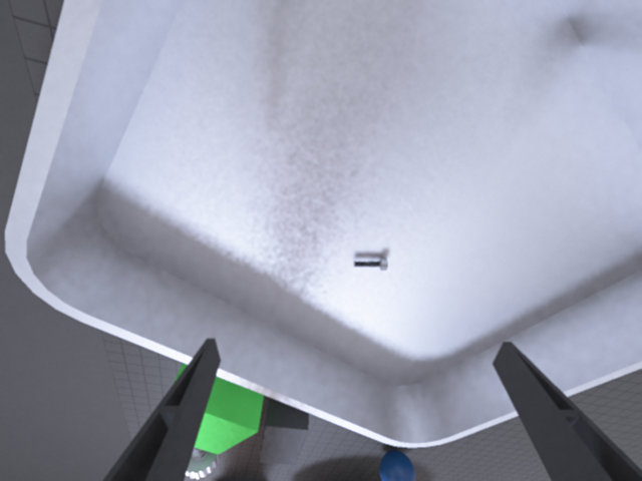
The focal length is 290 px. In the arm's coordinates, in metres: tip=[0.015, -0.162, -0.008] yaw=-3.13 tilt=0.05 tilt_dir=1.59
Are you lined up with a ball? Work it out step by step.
Ball: at (396, 467)
Where the gripper would land: (345, 243)
Error right in the image ≈ 0.073 m
Error up in the image ≈ -0.291 m
Image right, in the arm's axes = (cos(yaw), sin(yaw)) = (cos(-3.13), sin(-3.13)) = (-1.000, -0.012)
Image up, in the arm's axes = (-sin(yaw), cos(yaw)) = (0.012, -1.000)
Move = error right × image right + error up × image up = 0.073 × (-1.000, -0.012) + (-0.291) × (0.012, -1.000) = (-0.076, 0.290) m
Goal = tip + move = (0.015, -0.162) + (-0.076, 0.290) = (-0.061, 0.128) m
Length of the move = √((-0.076)² + 0.290²) = 0.300 m
Lined up (within 0.02 m)? 0.300 ≥ 0.02, so no
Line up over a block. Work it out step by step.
Block: at (283, 433)
Where the gripper would land: (345, 243)
Error right in the image ≈ -0.045 m
Error up in the image ≈ -0.186 m
Image right, in the arm's axes = (cos(yaw), sin(yaw)) = (cos(-3.13), sin(-3.13)) = (-1.000, -0.012)
Image up, in the arm's axes = (-sin(yaw), cos(yaw)) = (0.012, -1.000)
Move = error right × image right + error up × image up = -0.045 × (-1.000, -0.012) + (-0.186) × (0.012, -1.000) = (0.043, 0.187) m
Goal = tip + move = (0.015, -0.162) + (0.043, 0.187) = (0.058, 0.025) m
Length of the move = √(0.043² + 0.187²) = 0.192 m
Already lined up (within 0.02 m)? 0.192 ≥ 0.02, so no
